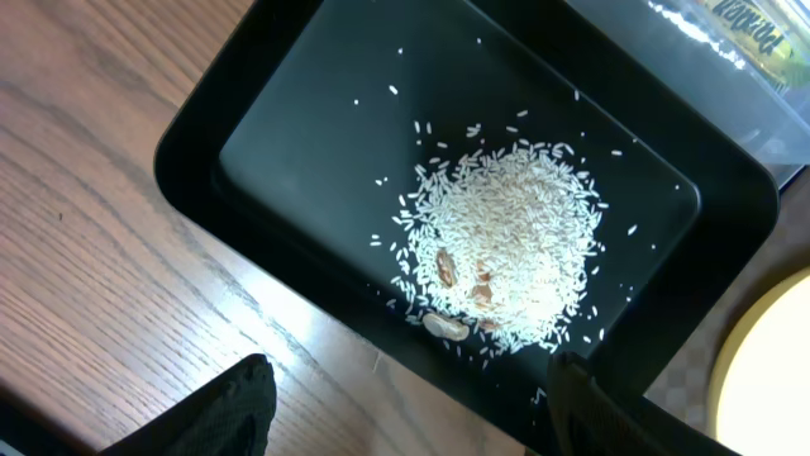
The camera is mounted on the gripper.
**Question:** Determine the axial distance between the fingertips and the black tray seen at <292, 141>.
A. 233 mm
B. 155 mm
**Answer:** B

